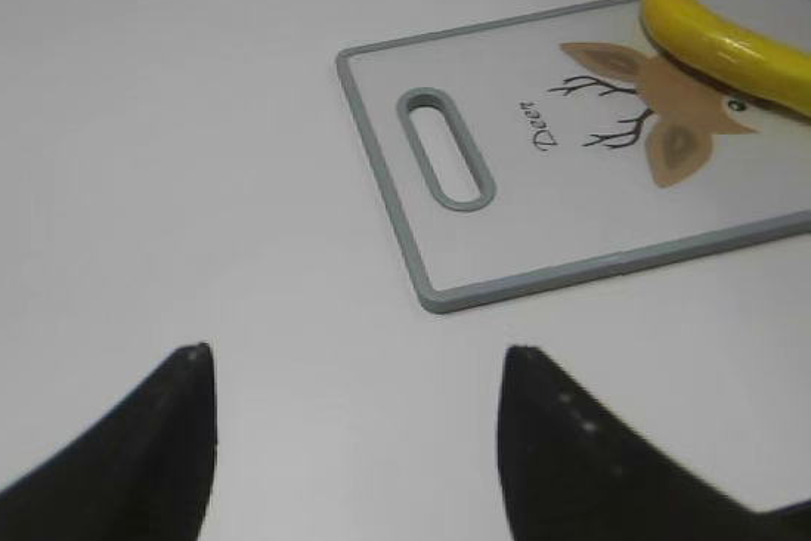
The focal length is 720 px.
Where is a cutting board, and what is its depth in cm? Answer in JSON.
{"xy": [486, 246], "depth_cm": 41.1}
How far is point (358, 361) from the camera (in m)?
0.377
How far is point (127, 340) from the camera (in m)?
0.390
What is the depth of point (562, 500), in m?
0.089
